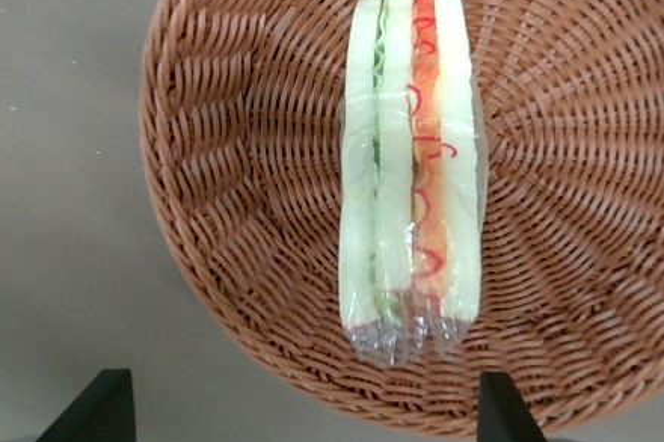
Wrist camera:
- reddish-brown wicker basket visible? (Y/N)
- Y
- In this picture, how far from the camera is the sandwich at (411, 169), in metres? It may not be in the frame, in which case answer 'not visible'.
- 0.212 meters
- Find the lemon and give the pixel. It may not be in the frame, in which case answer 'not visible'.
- not visible
